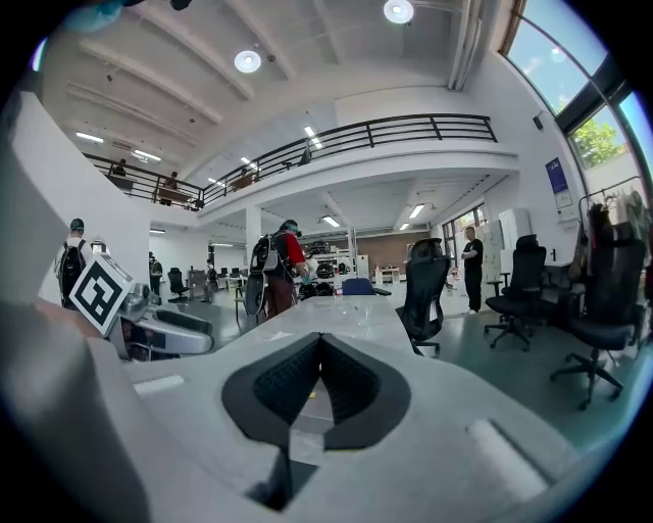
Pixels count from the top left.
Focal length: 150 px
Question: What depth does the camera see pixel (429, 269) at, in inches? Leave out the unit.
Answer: 42.7

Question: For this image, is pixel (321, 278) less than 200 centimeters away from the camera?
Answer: no

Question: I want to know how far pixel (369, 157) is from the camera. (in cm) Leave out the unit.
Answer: 213.6

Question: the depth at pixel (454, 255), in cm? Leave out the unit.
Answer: 413.7

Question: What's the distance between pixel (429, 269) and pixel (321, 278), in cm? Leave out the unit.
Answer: 183.7

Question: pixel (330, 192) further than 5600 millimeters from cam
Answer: no

